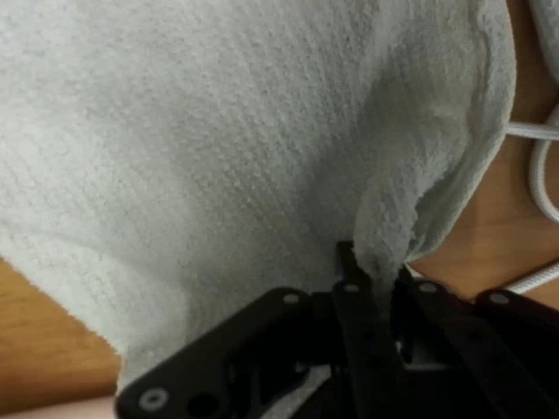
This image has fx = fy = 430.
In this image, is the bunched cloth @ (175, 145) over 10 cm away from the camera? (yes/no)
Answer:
yes
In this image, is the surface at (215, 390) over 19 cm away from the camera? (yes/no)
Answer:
no
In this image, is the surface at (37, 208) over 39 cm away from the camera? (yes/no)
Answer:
no
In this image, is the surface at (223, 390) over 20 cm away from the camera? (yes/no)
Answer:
no
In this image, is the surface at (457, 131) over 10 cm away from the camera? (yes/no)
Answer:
yes
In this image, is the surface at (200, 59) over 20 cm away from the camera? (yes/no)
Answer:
no
